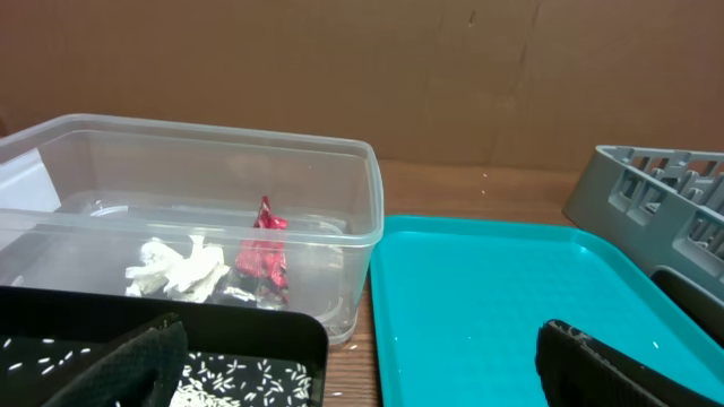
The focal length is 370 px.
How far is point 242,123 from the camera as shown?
58.6cm

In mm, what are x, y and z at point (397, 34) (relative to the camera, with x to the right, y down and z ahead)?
(50, -248, 533)

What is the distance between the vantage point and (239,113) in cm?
57.7

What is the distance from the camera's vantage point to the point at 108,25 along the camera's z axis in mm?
504

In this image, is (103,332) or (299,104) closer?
(103,332)

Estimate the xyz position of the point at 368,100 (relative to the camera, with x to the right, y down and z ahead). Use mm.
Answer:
(8, -165, 579)

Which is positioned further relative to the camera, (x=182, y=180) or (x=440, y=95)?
(x=440, y=95)

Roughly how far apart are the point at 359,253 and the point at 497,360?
0.497ft

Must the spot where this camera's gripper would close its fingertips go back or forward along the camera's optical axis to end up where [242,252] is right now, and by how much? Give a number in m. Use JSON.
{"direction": "forward", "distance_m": 0.151}

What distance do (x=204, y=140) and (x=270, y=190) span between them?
0.086 metres

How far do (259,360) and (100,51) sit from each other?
51.5cm

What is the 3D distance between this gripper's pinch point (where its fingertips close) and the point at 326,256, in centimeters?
15.3

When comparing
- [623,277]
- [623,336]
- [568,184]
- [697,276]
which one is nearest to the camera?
[623,336]

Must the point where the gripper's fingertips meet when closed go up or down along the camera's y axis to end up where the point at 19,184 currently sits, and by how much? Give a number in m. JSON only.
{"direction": "up", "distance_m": 0.051}

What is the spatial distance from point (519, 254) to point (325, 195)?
235mm

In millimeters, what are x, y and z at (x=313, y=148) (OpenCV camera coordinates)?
(-52, -59, 385)

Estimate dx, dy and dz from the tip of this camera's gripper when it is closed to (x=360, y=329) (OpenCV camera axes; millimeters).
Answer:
(-2, 71, 213)

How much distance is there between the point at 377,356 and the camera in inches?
11.30

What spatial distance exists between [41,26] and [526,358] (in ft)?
2.340

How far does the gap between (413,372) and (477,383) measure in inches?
1.91

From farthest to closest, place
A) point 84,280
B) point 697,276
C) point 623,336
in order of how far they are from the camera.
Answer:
point 697,276 > point 623,336 > point 84,280

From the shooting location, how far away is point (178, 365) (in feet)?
0.301

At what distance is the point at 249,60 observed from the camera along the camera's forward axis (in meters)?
0.538

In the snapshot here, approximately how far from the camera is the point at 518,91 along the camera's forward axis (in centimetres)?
59.0

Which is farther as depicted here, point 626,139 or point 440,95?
point 626,139

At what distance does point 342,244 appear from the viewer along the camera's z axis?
238 mm

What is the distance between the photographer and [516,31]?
0.544 meters
